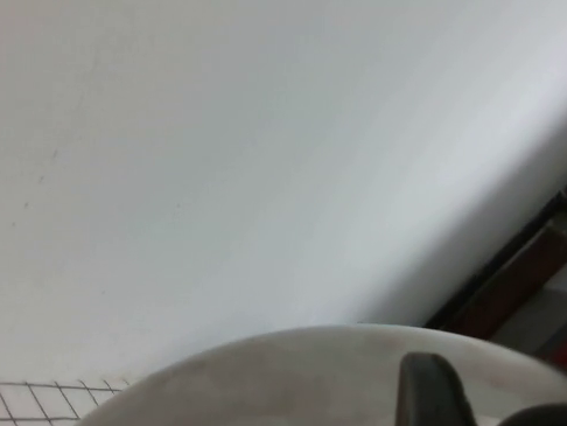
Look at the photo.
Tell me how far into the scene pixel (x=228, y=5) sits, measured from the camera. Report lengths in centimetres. 41.3 cm.
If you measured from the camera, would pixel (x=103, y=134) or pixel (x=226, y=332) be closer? Pixel (x=103, y=134).
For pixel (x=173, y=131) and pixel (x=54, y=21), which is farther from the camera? Pixel (x=173, y=131).
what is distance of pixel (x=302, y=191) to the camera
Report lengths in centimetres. 64.1 cm.
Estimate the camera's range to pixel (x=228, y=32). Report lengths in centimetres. 42.8 cm.
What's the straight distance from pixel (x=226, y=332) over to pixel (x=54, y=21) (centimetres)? 46.4 cm.
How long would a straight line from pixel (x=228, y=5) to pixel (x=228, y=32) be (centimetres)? 1.9 cm.
